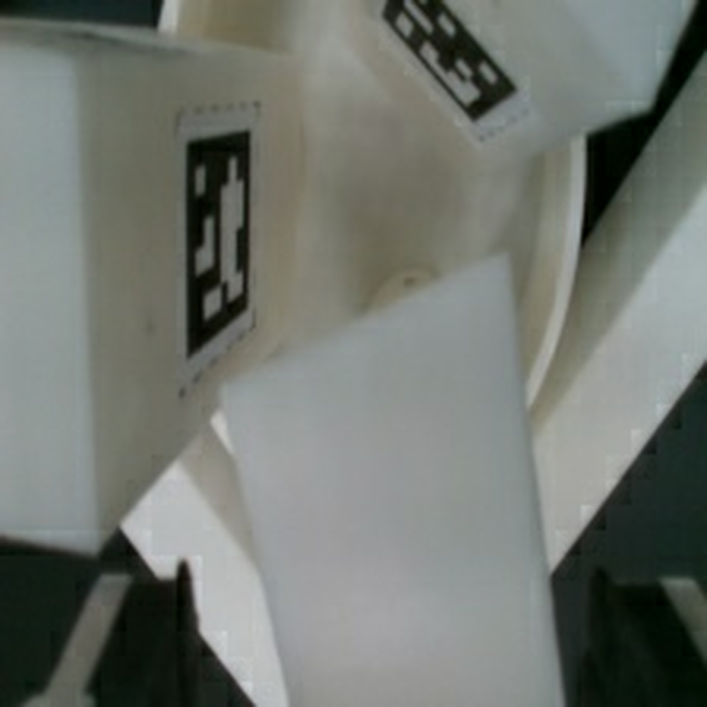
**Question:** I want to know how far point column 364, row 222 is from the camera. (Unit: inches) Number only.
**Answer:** 5.6

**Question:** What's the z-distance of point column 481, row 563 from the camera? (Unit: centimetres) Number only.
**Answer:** 6.1

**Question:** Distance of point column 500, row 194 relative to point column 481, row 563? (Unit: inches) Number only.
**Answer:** 3.5

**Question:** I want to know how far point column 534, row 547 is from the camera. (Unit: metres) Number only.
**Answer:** 0.061

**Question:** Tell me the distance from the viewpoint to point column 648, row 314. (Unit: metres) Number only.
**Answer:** 0.119

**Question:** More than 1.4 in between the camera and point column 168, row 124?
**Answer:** yes

